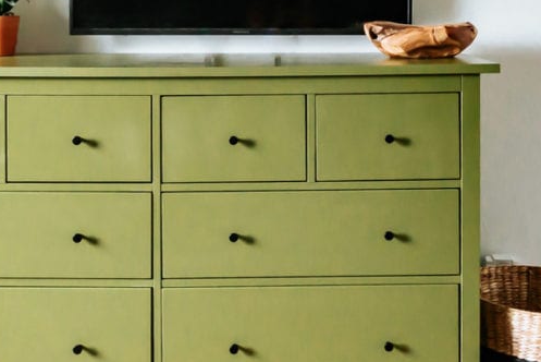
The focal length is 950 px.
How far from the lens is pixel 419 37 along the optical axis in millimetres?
2405

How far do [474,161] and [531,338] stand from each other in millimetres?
469

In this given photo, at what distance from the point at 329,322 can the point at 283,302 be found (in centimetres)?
12

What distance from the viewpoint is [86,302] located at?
2.31 m

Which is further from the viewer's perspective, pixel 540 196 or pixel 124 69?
pixel 540 196

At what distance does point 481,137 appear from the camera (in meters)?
2.83

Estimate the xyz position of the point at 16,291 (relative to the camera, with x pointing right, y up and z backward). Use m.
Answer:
(-0.60, -0.26, -2.31)

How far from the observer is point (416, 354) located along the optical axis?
2.30 meters

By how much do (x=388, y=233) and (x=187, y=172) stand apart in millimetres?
499

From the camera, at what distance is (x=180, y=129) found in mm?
2255

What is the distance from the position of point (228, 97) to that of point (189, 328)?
561 mm

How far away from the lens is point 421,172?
225 cm

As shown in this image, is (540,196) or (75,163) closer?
(75,163)

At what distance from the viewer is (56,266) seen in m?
2.30

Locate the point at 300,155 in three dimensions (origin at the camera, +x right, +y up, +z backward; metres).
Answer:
(0.07, 0.06, -2.25)

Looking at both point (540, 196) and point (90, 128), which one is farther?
point (540, 196)

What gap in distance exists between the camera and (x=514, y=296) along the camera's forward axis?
2688 millimetres

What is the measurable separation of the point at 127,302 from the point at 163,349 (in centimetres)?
14

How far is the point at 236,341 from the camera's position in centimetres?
231

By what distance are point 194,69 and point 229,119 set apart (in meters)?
0.14

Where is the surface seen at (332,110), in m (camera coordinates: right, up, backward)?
(0.15, 0.17, -2.24)
